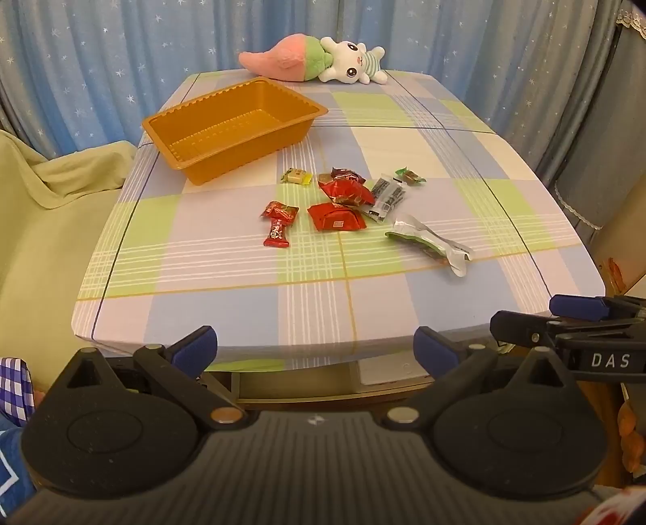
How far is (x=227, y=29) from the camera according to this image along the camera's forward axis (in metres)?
0.722

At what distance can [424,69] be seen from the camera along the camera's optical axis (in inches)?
33.91

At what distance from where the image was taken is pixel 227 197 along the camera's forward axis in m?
0.419

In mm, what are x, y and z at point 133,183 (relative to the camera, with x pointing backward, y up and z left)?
(-438, 124, 313)

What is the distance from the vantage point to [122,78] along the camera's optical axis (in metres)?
0.744

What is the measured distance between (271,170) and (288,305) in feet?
0.780

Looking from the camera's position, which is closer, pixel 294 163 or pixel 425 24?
pixel 294 163

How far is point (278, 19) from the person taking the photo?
76.9cm

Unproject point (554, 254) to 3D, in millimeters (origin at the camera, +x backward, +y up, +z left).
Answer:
(-374, 3, -388)

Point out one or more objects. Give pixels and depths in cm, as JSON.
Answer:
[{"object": "table", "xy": [323, 307], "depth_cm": 31.8}, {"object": "green candy", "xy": [410, 177], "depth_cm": 44.5}, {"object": "yellow candy", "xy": [297, 177], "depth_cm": 43.3}, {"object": "dark striped sachet", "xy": [388, 196], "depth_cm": 39.8}, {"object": "silver-green wrapper", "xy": [432, 240], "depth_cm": 35.3}, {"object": "empty orange tray", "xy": [236, 125], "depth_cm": 54.2}]

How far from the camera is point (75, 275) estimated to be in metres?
0.702

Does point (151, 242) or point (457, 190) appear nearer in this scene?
point (151, 242)

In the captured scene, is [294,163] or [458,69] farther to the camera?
[458,69]

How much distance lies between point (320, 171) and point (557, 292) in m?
0.413

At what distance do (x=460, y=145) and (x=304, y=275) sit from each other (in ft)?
1.478

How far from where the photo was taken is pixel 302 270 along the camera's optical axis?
1.135 feet

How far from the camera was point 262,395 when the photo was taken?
2.697 ft

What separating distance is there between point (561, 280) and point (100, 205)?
51.01 inches
